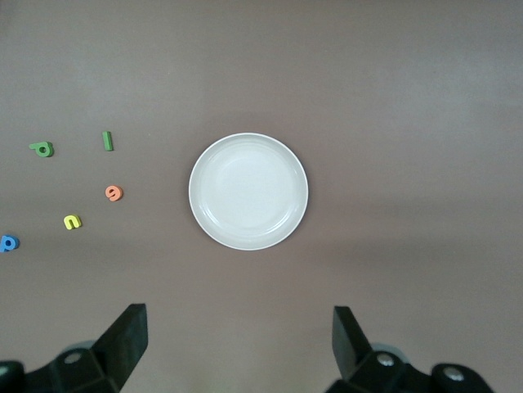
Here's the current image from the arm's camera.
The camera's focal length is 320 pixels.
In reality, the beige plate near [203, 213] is 199 millimeters wide.
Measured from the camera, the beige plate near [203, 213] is 544 millimeters away.
